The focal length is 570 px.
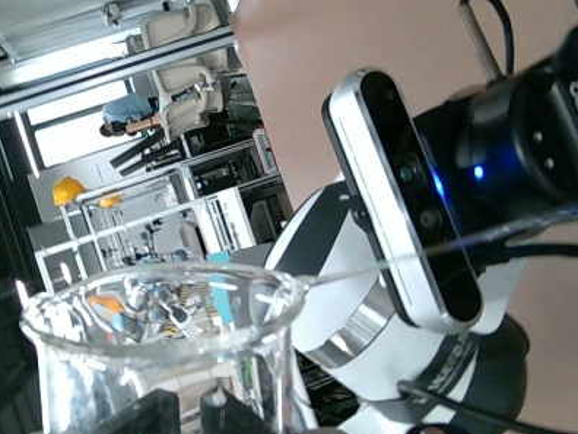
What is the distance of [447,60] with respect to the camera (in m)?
0.546

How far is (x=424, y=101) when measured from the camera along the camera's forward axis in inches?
24.20

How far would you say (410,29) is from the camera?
23.11 inches

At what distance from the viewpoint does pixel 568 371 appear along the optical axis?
1.803 feet

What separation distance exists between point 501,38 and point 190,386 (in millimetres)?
448

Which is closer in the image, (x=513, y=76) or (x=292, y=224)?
(x=513, y=76)

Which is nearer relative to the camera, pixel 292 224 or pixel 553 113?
pixel 553 113

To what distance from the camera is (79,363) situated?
0.298 feet

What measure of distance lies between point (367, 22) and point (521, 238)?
19.80 inches

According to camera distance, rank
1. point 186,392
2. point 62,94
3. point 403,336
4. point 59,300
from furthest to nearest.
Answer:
point 62,94
point 403,336
point 59,300
point 186,392

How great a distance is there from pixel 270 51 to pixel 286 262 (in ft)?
2.916

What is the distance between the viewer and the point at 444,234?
0.709ft

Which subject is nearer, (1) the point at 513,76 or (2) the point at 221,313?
(2) the point at 221,313

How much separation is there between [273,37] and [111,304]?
977 millimetres

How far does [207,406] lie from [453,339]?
0.646 feet

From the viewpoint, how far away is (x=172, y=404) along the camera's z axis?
9.3 cm

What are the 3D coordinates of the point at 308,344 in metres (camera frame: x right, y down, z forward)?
(0.009, 0.059, 0.268)

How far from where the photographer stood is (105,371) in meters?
0.091

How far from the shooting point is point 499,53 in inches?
18.59

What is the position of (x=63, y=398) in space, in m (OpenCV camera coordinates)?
(-0.038, 0.031, 0.094)

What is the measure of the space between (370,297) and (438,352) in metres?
0.044

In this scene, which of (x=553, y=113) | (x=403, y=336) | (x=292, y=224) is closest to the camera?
(x=553, y=113)

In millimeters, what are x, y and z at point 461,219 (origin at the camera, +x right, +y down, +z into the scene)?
(67, 1, 229)
